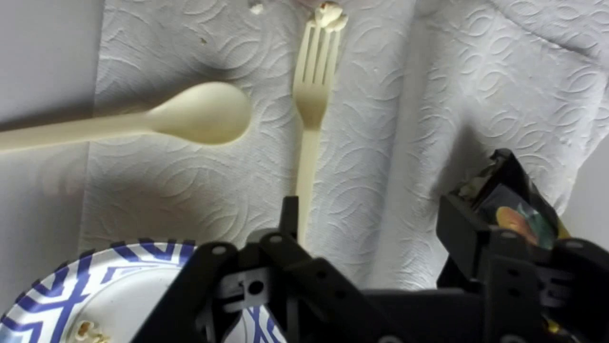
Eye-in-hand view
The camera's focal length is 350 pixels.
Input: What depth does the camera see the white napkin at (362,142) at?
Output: 0.228 metres or so.
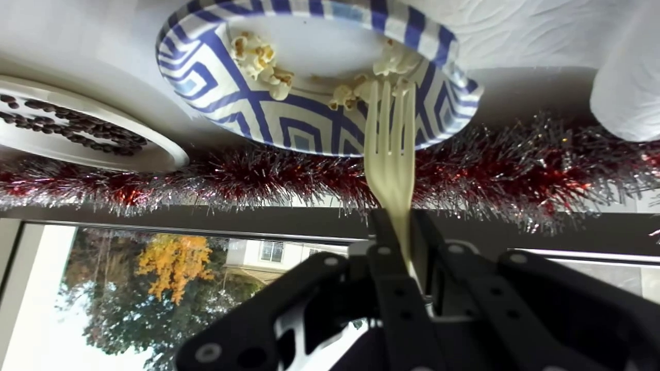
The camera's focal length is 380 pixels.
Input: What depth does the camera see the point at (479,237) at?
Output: 0.448 metres or so.
